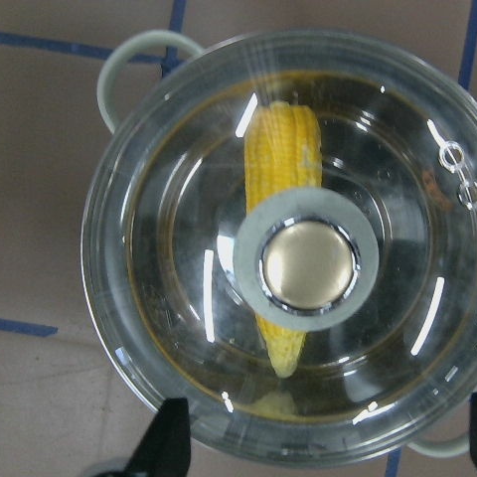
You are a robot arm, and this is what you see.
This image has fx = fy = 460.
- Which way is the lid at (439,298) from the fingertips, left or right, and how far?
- It comes to 84 mm to the right.
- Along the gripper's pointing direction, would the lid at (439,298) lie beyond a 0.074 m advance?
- Yes
